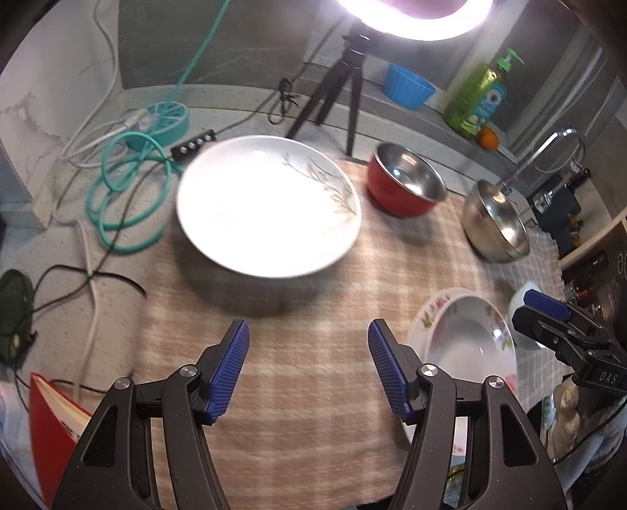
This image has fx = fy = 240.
is the spot at (317,262) nearer to camera compared to the spot at (140,195)
Return a boolean. Answer: true
Locate the checked cloth with one point. Answer: (313,373)
Please tell me whether the spot at (183,265) or the spot at (218,123) is farther from the camera. Answer: the spot at (218,123)
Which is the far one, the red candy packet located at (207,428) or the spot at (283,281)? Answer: not in view
